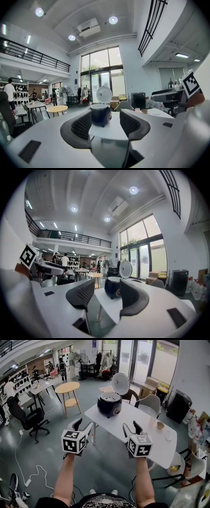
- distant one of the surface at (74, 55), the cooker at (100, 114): The surface at (74, 55)
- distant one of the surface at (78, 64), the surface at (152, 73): The surface at (78, 64)
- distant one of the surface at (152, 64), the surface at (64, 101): The surface at (64, 101)
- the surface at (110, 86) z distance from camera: 4.34 metres
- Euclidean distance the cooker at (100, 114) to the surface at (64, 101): 6.40 metres
